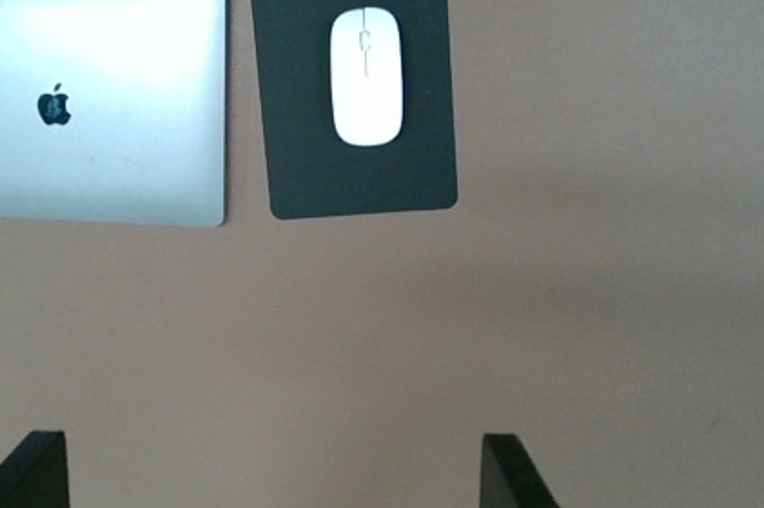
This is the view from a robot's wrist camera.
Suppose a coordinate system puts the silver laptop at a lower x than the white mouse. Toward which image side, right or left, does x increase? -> right
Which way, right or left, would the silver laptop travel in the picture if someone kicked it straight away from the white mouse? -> left
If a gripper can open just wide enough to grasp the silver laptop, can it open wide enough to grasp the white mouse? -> yes
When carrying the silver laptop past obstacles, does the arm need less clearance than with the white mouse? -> no
